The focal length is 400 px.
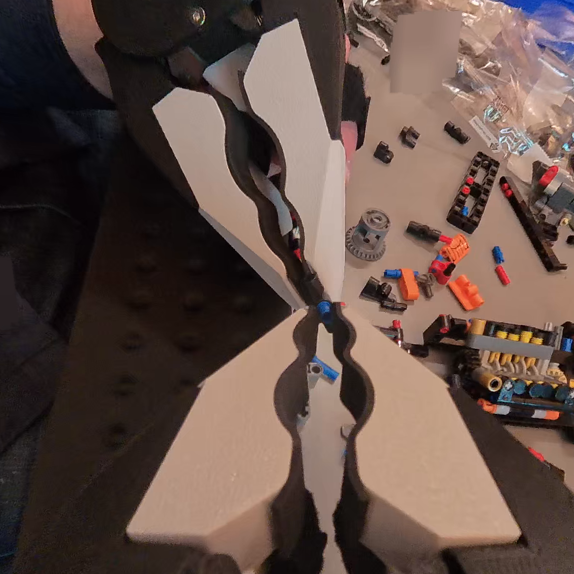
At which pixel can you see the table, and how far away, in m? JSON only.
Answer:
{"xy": [563, 305], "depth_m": 0.285}

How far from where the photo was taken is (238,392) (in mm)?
91

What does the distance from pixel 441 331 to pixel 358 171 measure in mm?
161

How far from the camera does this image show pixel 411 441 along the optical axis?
74 mm

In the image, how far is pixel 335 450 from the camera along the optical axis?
0.187 metres

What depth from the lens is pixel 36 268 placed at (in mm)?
313

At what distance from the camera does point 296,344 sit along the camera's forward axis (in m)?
0.109

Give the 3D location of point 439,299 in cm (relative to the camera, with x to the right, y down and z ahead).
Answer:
(10.5, 1.1, 26.3)

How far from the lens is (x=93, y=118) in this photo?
0.405 m

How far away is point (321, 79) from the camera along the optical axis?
0.498 ft

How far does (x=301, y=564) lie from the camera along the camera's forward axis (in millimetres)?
152

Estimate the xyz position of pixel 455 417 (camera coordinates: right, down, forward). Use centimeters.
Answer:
(3.7, 2.8, 8.0)

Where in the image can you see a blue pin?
(324, 309)
